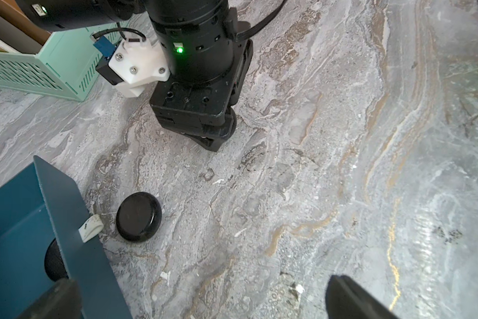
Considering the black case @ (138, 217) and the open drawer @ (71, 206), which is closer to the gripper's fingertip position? The black case.
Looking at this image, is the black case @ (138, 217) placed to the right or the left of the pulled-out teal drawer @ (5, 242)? Right.
